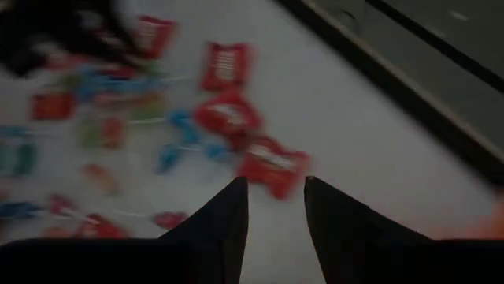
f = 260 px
Question: The red candy packet near (226, 114) width?
1. 3.0 cm 2. 6.0 cm
Answer: 2

Question: So how far away from us is the red candy packet near (226, 114) in this picture?
1. 33.3 cm 2. 16.1 cm
Answer: 1

